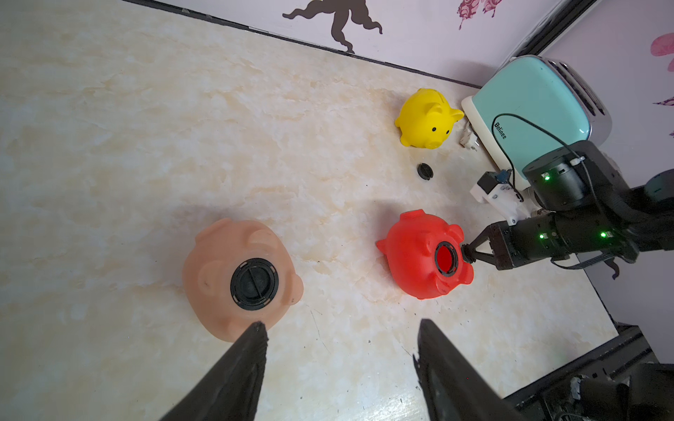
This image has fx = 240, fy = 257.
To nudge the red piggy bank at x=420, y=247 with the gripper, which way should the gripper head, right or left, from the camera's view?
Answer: Right
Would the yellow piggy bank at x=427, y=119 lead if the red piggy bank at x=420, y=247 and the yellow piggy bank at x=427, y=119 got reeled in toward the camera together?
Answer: No
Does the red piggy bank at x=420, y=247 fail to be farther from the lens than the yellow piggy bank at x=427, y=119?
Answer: Yes
